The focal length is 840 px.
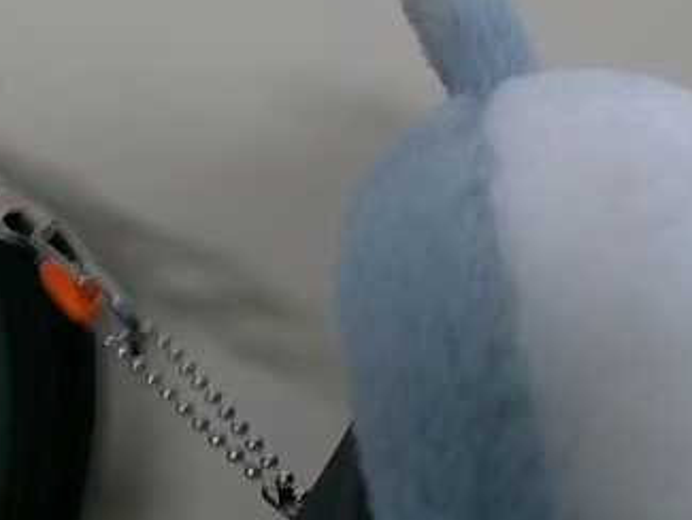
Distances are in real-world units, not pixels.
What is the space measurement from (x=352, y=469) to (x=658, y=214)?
3.6 cm

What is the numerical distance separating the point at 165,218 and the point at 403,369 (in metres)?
0.097

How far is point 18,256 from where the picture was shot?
5.44 inches

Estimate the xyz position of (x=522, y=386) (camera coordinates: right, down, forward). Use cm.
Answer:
(1.2, 0.9, 5.8)

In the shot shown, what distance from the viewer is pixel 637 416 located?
5.6 centimetres

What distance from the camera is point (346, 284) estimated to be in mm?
67

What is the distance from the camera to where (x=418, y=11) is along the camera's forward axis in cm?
8.5

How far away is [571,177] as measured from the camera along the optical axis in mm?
62

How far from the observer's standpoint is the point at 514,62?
7.6 centimetres

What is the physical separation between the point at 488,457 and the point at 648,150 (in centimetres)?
2.7

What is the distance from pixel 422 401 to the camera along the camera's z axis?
0.200 ft

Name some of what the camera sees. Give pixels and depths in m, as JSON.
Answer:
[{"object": "blue-white plush charm", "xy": [561, 405], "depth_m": 0.057}]

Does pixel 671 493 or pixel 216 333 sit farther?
pixel 216 333

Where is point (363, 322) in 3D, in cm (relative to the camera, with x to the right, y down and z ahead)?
(0.1, 0.5, 6.5)

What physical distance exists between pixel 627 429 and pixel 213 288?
96 mm

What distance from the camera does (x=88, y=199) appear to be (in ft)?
0.510

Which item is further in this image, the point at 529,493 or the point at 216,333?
the point at 216,333
